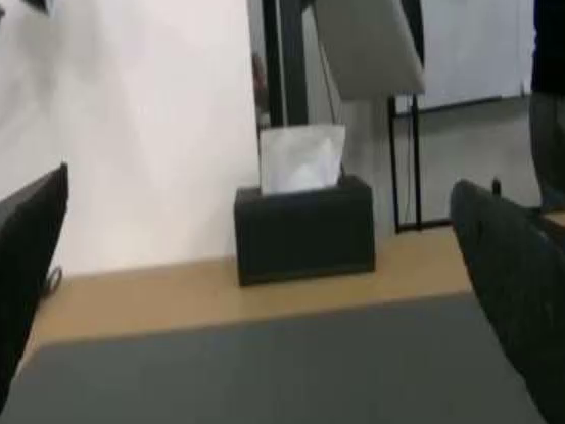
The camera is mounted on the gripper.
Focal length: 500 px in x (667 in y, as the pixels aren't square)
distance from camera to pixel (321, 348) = 21.1 in
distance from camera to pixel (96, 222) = 33.7 in
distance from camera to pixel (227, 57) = 33.0 in
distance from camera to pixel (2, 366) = 3.9 in
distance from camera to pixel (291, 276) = 28.6 in
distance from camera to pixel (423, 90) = 74.8 in
